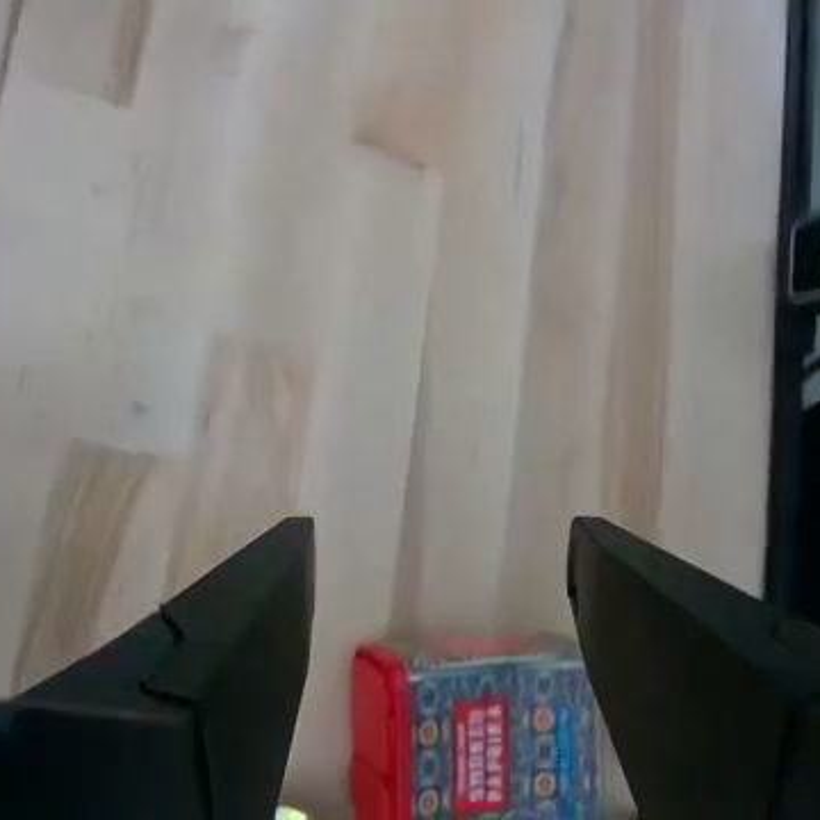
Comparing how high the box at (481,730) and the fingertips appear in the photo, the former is lower.
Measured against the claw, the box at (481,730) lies right.
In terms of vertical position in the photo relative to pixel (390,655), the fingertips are further up.
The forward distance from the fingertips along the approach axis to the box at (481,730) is 10.4cm.
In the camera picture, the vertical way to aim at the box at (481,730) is down.
